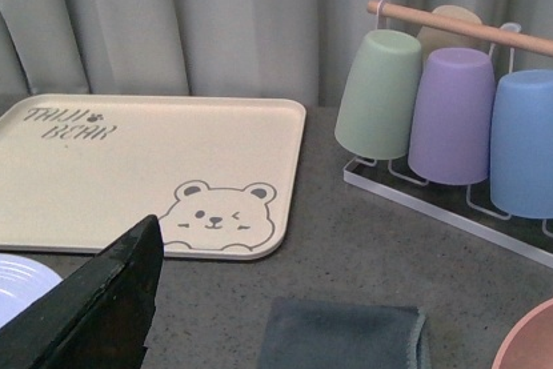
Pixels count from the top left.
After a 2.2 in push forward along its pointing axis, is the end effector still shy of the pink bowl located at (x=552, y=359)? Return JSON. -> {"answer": true}
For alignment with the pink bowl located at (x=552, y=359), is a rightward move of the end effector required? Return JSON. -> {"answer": true}
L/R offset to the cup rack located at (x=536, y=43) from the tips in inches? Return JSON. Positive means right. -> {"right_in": 6.6}
